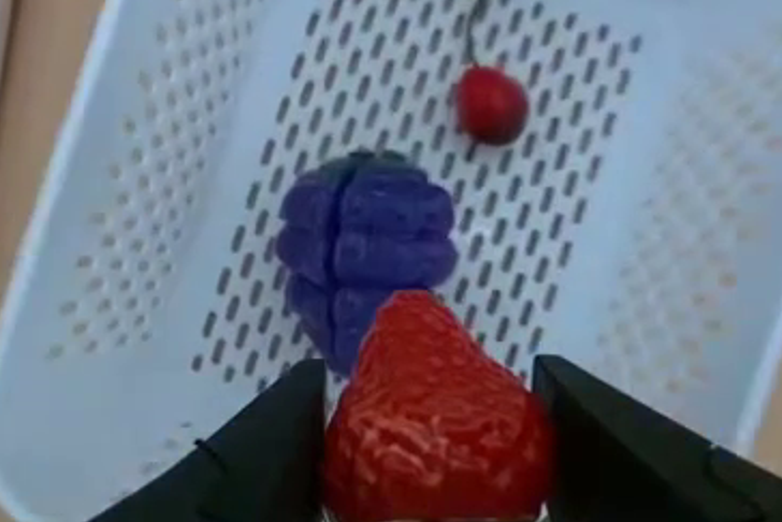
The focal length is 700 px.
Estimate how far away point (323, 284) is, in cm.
19.4
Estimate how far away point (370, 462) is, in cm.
8.8
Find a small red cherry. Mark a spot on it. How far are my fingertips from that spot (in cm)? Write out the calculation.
Where the fingertips would meet: pixel (431, 388), depth ≈ 10.9 cm
Small red cherry: pixel (488, 102), depth ≈ 21.0 cm
Ahead = object depth - fingertip depth = 21.0 - 10.9 = 10.1 cm
Right of the fingertips ≈ 2.7 cm
Down from the fingertips ≈ -6.9 cm
Straight-line distance = √(ahead² + right² + down²) = √(10.1² + 2.7² + (-6.9)²) = 12.5 cm
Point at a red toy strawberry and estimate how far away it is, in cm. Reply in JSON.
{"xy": [435, 424], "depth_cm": 9.1}
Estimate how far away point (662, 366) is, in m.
0.171
